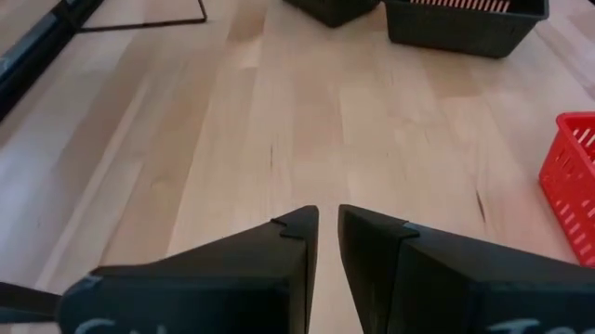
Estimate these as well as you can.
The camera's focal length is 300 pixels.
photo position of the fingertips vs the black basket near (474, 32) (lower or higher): Lower
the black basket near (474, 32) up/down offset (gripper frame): Up by 8.5 centimeters
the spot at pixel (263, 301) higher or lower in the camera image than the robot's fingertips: Lower
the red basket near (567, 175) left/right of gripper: Right
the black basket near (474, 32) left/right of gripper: Right
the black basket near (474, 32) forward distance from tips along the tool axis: 24.3 centimeters
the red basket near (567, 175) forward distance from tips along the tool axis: 8.7 centimeters
